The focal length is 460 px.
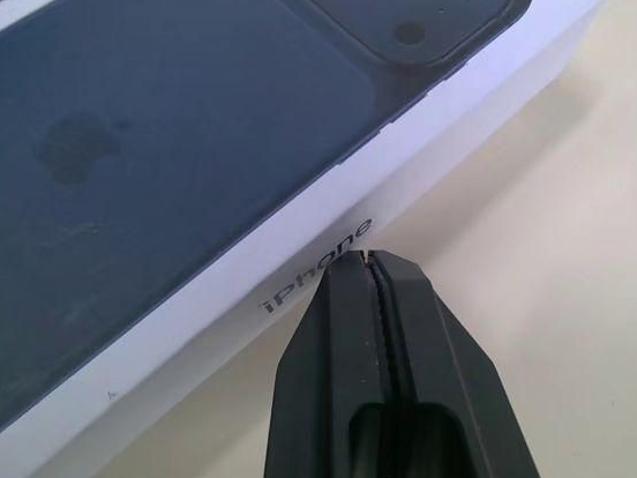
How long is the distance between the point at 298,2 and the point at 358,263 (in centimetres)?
5.9

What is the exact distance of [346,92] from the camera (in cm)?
9.1

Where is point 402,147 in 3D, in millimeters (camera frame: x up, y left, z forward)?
(17, -16, 85)

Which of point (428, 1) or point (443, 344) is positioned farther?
point (428, 1)

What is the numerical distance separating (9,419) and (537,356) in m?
0.113

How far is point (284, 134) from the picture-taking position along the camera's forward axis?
8.9 centimetres

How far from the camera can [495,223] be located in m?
0.125

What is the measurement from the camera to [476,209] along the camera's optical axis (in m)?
0.126

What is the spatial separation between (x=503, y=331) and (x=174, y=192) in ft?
0.286

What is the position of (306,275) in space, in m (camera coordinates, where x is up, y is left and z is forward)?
(-0.007, 0.002, 0.091)

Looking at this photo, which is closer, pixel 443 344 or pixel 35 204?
pixel 443 344

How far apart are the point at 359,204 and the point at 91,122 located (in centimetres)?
5.7

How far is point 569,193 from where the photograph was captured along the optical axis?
12.7cm

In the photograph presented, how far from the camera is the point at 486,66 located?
0.090 meters

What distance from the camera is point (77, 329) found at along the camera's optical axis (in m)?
0.078

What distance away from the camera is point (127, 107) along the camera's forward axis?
94 mm

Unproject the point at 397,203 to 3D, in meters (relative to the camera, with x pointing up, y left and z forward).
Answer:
(0.008, -0.017, 0.098)

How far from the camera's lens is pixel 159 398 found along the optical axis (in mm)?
84

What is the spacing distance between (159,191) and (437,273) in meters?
0.073
